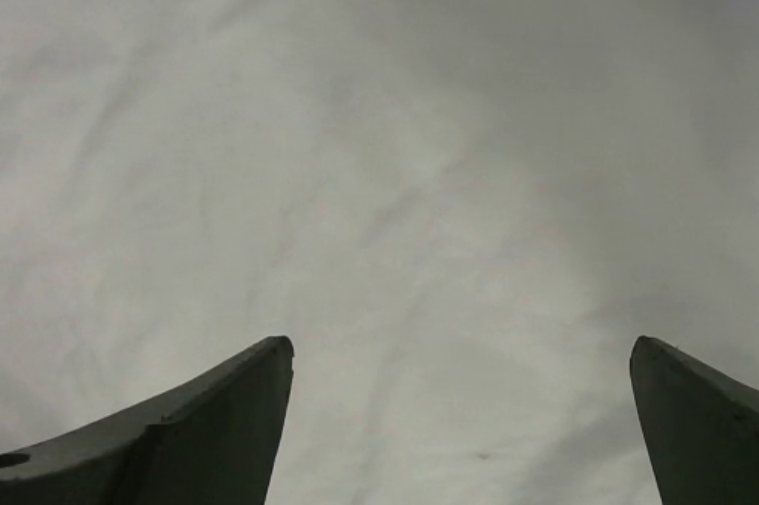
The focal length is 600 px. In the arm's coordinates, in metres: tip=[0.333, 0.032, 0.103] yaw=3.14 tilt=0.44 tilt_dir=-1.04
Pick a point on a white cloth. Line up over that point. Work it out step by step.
White cloth: pixel (458, 146)
Where the gripper would land: (519, 211)
Offset right in the image ~ -0.023 m
Offset up in the image ~ 0.025 m
Image right, in the arm's axes = (cos(yaw), sin(yaw)) = (cos(3.14), sin(3.14)) = (-1.000, 0.002)
Image up, in the arm's axes = (-sin(yaw), cos(yaw)) = (-0.002, -1.000)
Move = offset right * image right + offset up * image up = -0.023 * (-1.000, 0.002) + 0.025 * (-0.002, -1.000) = (0.023, -0.025) m
Goal = tip + move = (0.333, 0.032) + (0.023, -0.025) = (0.356, 0.007) m
Length of the move = sqrt(0.023**2 + (-0.025)**2) = 0.034 m
Lined up to begin with (within 0.02 m)? 0.034 >= 0.02, so no
